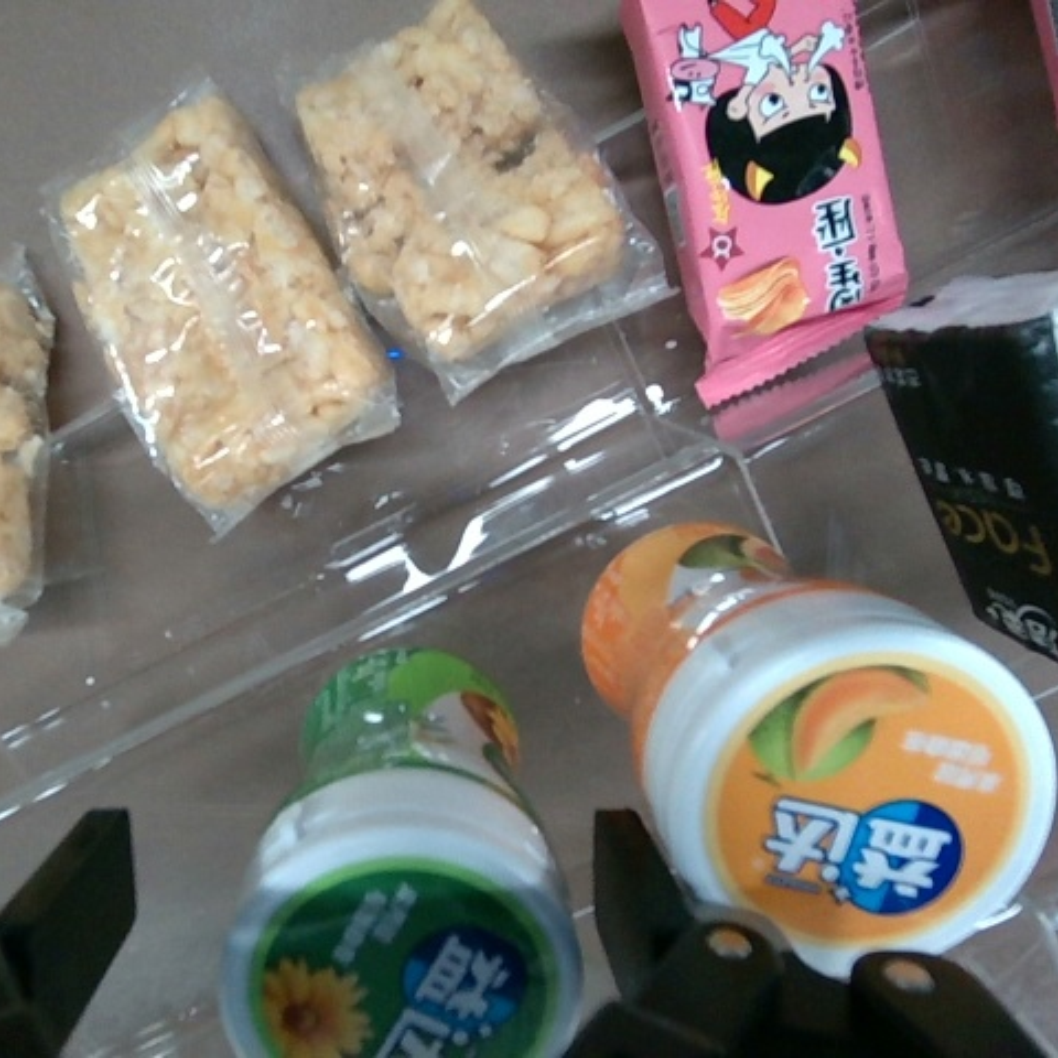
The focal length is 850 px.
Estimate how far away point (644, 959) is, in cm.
10.7
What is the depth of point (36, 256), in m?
0.269
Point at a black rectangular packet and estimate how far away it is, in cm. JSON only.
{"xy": [997, 369], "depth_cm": 14.1}
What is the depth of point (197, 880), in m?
0.303
